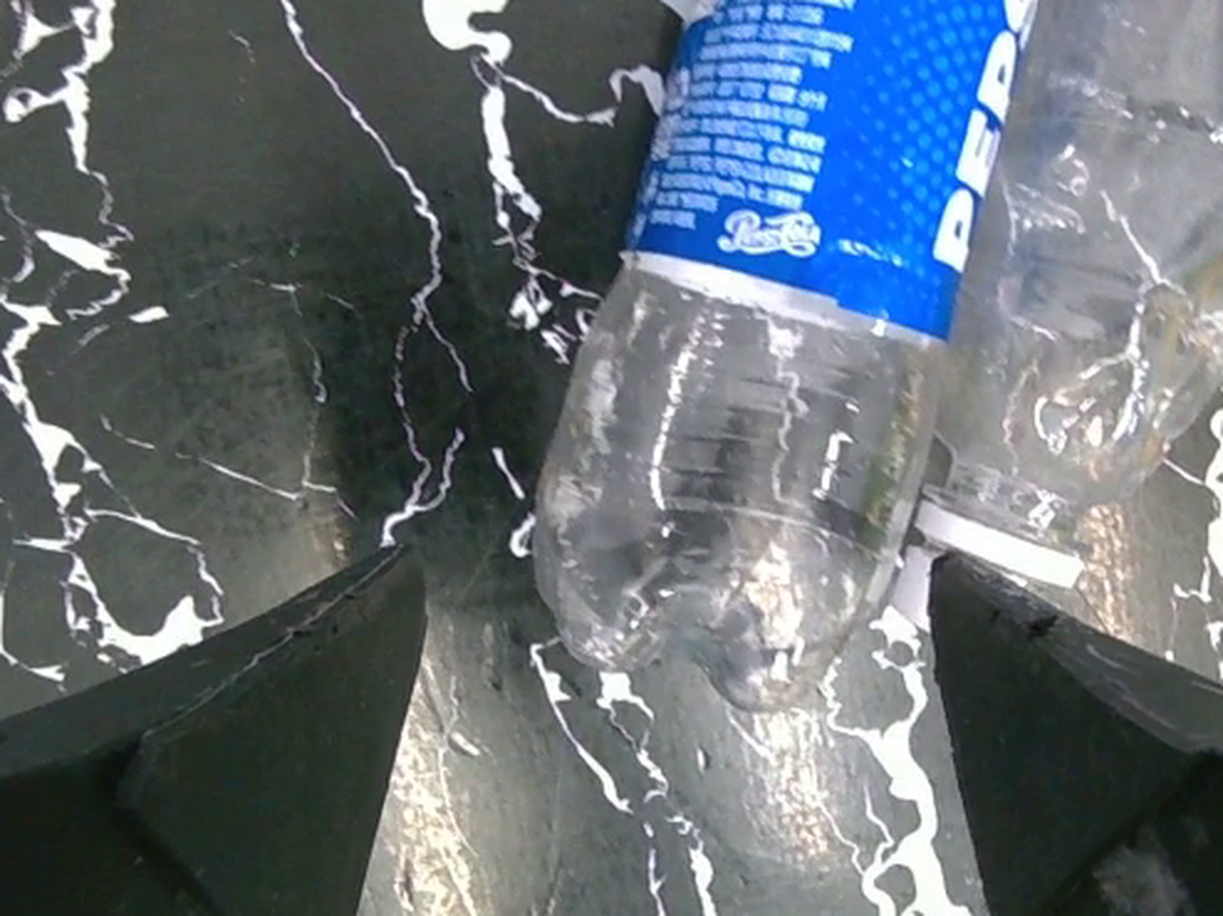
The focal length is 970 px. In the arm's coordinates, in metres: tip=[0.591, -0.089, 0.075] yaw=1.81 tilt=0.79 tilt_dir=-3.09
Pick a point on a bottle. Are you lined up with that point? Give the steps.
Bottle: pixel (734, 469)
Going straight down, the gripper lands at: (672, 572)
Error right in the picture ~ 0.008 m
Error up in the picture ~ 0.017 m
Picture right, in the arm's axes = (cos(yaw), sin(yaw)) = (cos(1.81), sin(1.81)) = (-0.237, 0.972)
Picture up, in the arm's axes = (-sin(yaw), cos(yaw)) = (-0.972, -0.237)
Move = error right * picture right + error up * picture up = 0.008 * (-0.237, 0.972) + 0.017 * (-0.972, -0.237) = (-0.018, 0.004) m
Goal = tip + move = (0.591, -0.089) + (-0.018, 0.004) = (0.573, -0.085) m
Distance to move = sqrt((-0.018)**2 + 0.004**2) = 0.018 m
Lined up (within 0.02 m)? 0.018 < 0.02, so yes
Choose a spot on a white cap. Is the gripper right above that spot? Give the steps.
White cap: pixel (1018, 555)
Going straight down, the gripper lands at: (672, 572)
Error right in the picture ~ 0.064 m
Error up in the picture ~ -0.001 m
Picture right, in the arm's axes = (cos(yaw), sin(yaw)) = (cos(1.81), sin(1.81)) = (-0.237, 0.972)
Picture up, in the arm's axes = (-sin(yaw), cos(yaw)) = (-0.972, -0.237)
Move = error right * picture right + error up * picture up = 0.064 * (-0.237, 0.972) + (-0.001) * (-0.972, -0.237) = (-0.014, 0.062) m
Goal = tip + move = (0.591, -0.089) + (-0.014, 0.062) = (0.577, -0.027) m
Distance to move = sqrt((-0.014)**2 + 0.062**2) = 0.064 m
Lined up (within 0.02 m)? 0.064 >= 0.02, so no
